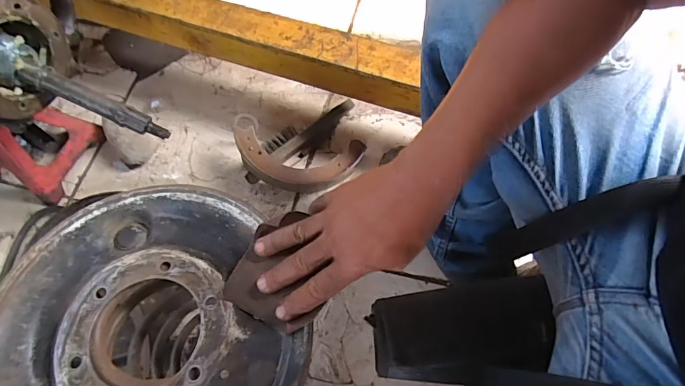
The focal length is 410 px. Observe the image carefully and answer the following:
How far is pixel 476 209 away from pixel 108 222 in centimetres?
40.8

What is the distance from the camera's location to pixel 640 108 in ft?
1.09

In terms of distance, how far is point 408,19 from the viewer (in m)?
0.87

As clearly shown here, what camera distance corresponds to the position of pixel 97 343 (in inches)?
13.49

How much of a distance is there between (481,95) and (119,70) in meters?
0.81

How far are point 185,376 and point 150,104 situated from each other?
625mm

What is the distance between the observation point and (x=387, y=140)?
755mm

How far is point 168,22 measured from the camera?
0.69 m

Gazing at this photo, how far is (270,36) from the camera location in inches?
26.01

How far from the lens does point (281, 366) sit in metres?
0.33

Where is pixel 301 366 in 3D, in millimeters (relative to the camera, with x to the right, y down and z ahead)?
(-32, 135, 323)

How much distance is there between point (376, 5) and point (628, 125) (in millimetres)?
676

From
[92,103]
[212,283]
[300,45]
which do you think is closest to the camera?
[212,283]

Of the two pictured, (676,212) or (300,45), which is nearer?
(676,212)

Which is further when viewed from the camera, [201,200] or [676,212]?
[201,200]

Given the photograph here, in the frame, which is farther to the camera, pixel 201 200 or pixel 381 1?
pixel 381 1

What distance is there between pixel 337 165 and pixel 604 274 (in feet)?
1.49

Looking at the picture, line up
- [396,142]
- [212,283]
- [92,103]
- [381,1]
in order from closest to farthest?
[212,283] → [92,103] → [396,142] → [381,1]

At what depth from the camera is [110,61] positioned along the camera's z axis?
0.86 m

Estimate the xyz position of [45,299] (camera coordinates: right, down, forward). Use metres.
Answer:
(-0.264, 0.094, 0.368)

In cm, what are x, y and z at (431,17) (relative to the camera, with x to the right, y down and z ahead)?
(8.1, -16.0, 37.8)

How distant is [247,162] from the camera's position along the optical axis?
0.69 meters

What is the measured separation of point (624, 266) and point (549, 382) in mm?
107
